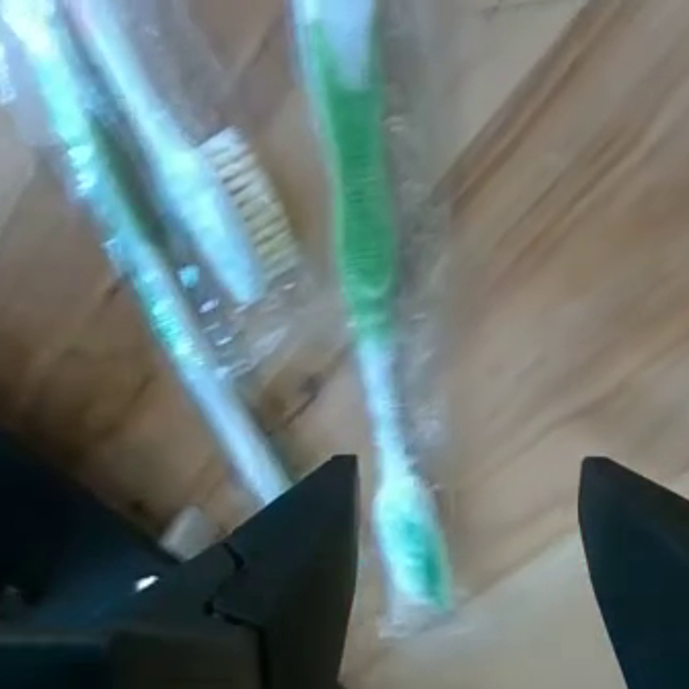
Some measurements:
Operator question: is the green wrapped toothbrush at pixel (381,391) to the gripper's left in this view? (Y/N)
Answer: Y
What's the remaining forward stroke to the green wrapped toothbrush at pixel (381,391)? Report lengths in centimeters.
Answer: 4.8 centimeters
